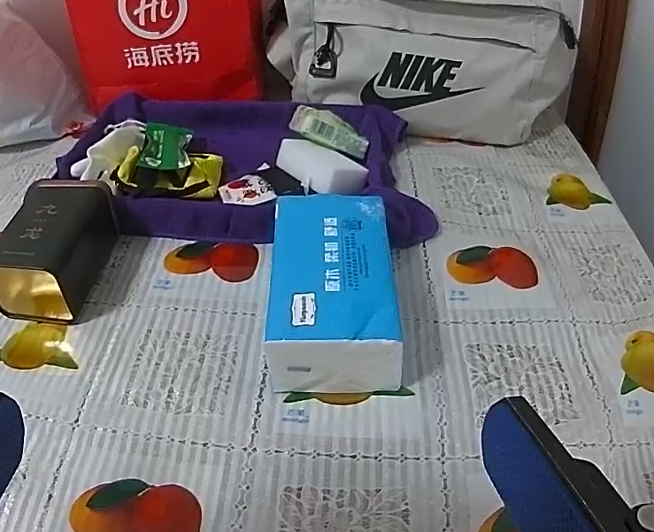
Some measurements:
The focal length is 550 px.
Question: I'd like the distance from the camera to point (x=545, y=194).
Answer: 55 cm

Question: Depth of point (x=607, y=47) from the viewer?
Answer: 69 cm

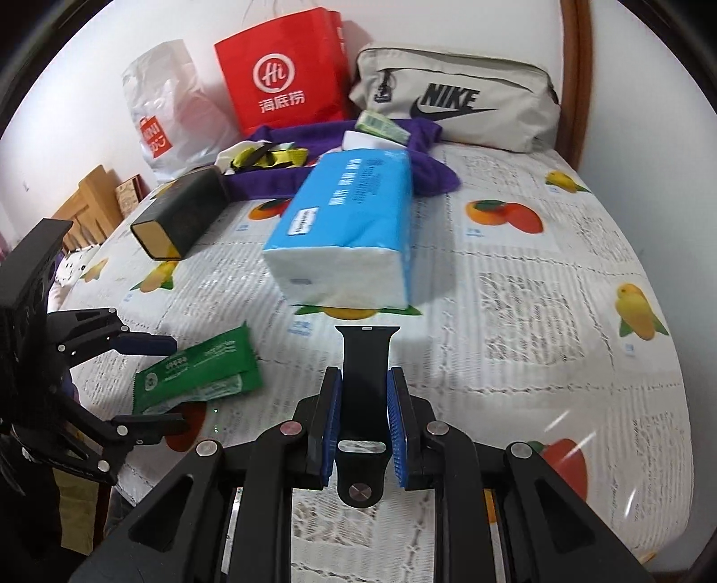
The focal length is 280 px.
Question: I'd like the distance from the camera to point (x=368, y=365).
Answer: 13 cm

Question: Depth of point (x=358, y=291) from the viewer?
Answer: 18 cm

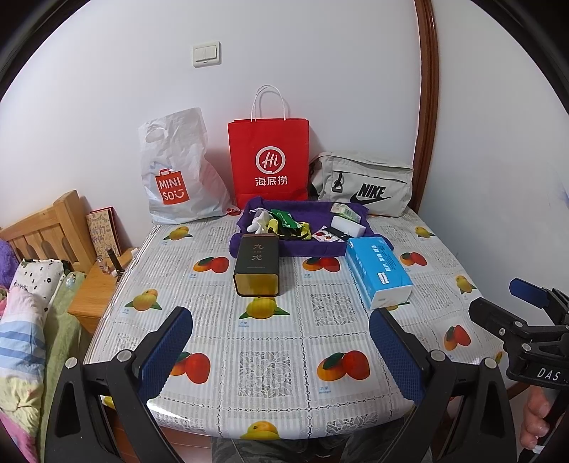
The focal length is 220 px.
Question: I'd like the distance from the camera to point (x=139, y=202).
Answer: 72 cm

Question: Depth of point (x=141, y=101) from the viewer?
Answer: 50 cm

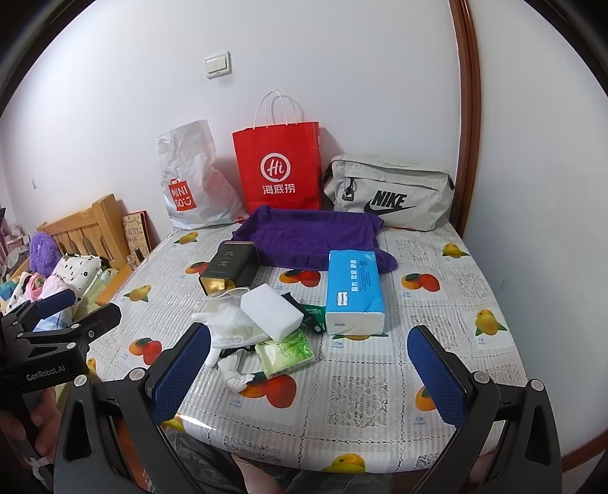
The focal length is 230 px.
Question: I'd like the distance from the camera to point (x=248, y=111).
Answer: 62 cm

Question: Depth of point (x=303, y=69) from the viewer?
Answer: 53 cm

